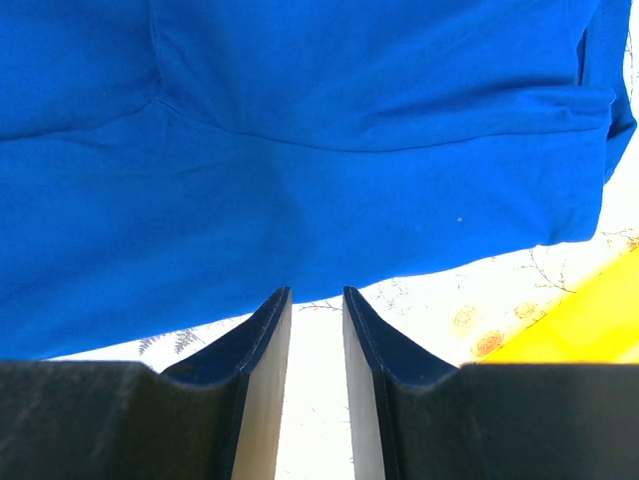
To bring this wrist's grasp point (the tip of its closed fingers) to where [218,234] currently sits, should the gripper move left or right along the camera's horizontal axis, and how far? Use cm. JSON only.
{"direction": "left", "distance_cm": 4.5}

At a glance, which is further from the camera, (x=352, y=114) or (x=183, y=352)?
(x=183, y=352)

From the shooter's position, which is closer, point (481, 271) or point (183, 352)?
point (183, 352)

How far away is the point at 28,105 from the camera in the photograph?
136mm

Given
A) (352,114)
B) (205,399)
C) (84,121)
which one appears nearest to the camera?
(205,399)

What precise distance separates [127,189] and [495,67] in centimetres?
16.8

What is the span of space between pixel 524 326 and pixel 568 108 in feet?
0.594

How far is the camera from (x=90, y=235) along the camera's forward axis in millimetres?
164

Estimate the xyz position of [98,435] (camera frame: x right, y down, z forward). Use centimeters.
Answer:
(-1.7, 1.5, 3.0)

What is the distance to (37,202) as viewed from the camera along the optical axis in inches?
5.99

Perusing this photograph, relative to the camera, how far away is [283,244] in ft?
0.618

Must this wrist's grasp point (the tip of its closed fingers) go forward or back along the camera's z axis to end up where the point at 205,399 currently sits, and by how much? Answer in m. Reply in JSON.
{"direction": "back", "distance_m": 0.105}

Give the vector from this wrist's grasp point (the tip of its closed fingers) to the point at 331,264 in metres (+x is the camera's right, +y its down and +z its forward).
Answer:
(0.007, -0.009, 0.050)

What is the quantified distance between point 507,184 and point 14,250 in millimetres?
236

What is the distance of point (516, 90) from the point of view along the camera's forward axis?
0.576 feet

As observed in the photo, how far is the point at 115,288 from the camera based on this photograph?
17.8cm

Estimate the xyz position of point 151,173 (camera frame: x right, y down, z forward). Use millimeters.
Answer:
(-64, -27, 148)

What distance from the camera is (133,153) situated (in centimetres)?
14.4

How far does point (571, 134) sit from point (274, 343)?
0.185 metres

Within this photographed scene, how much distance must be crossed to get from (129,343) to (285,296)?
12.2 cm

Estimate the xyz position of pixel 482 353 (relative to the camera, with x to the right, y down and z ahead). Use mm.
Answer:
(128, 85, 306)

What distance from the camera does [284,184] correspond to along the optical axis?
17.4cm

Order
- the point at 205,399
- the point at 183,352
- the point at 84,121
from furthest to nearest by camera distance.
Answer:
the point at 183,352 → the point at 84,121 → the point at 205,399

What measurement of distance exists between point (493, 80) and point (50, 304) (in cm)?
22.4

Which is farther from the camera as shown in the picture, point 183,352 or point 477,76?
point 183,352

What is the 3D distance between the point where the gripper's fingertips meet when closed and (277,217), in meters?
0.049

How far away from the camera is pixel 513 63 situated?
17.5 centimetres
